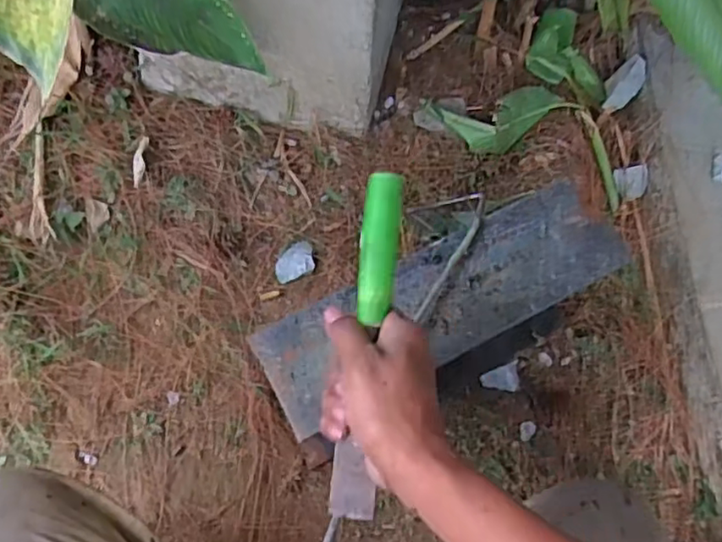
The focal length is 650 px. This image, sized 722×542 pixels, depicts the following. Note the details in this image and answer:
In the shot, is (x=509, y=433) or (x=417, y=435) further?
(x=509, y=433)

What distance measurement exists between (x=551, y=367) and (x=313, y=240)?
1.034ft

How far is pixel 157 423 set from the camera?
2.307 ft

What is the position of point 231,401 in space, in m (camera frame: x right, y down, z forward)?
(-0.142, 0.144, 0.716)

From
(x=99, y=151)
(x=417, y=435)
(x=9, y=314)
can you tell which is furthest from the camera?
(x=99, y=151)

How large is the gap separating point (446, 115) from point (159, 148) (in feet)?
1.175

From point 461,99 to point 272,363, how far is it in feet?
1.578

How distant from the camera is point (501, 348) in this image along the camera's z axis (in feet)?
2.416

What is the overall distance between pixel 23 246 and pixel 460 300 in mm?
502

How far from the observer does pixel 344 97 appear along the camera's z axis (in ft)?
2.540

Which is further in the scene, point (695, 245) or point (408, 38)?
point (408, 38)

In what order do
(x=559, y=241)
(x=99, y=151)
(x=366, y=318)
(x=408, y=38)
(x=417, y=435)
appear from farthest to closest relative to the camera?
(x=408, y=38) > (x=99, y=151) > (x=559, y=241) > (x=366, y=318) > (x=417, y=435)

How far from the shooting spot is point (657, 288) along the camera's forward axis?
0.774 meters

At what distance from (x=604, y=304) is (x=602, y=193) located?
14.8cm

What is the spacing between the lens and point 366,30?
687mm

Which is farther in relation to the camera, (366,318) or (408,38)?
(408,38)

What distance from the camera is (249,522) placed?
671 mm

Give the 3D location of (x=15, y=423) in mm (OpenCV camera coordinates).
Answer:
(-366, 162, 689)

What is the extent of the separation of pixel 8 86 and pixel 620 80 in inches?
30.55

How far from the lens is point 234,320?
0.747 m

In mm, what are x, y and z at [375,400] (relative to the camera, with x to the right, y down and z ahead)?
(9, 81, 404)

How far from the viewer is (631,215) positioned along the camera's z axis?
2.639 feet

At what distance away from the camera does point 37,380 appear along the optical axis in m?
0.705
